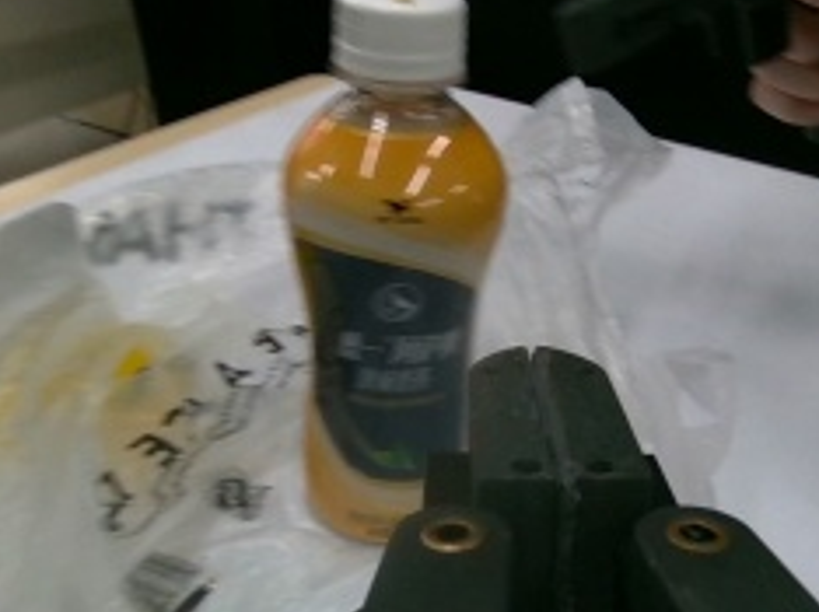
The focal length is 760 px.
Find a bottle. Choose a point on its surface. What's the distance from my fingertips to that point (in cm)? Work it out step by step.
Where the fingertips would meet: at (523, 414), depth ≈ 11.4 cm
Bottle: at (393, 169), depth ≈ 18.6 cm
Ahead = object depth − fingertip depth = 18.6 − 11.4 = 7.2 cm
Right of the fingertips ≈ -2.6 cm
Down from the fingertips ≈ -5.5 cm
Distance = √(ahead² + right² + down²) = √(7.2² + (-2.6)² + (-5.5)²) = 9.4 cm
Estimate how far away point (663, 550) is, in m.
0.07
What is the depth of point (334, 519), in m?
0.25
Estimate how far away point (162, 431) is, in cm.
27.0
